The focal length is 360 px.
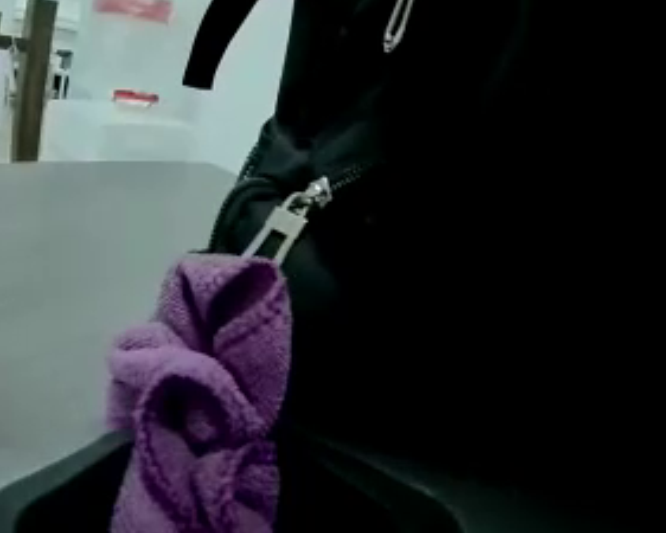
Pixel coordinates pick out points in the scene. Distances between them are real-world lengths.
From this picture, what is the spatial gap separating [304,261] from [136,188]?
0.553 m

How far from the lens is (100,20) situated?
0.551m

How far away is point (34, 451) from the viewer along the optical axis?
0.135m

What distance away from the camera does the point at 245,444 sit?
7.9 cm

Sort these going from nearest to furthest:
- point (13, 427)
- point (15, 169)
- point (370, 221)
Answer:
point (370, 221) → point (13, 427) → point (15, 169)

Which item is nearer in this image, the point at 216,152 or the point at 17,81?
the point at 216,152

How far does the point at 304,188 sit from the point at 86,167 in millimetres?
624

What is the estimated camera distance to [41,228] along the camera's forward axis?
313 mm

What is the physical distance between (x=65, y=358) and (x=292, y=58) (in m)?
0.236

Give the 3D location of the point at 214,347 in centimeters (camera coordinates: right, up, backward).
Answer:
(-3.0, -2.1, -8.8)

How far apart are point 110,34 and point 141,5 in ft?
0.305

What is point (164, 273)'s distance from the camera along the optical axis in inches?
13.49

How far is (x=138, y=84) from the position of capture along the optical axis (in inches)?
25.59

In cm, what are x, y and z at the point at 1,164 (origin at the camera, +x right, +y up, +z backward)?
(-54.4, 17.3, -41.4)

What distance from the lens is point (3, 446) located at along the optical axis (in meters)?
0.126

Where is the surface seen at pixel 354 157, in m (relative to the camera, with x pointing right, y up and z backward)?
(0.007, 0.033, -0.109)

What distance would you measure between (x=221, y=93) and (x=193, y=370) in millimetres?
898

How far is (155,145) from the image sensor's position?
2.346 feet

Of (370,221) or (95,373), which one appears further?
(95,373)

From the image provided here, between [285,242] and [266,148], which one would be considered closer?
[285,242]

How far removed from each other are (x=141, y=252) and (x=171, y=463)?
342mm

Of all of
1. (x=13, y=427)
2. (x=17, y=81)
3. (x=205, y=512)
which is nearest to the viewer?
(x=205, y=512)

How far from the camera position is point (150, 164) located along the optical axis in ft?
2.274
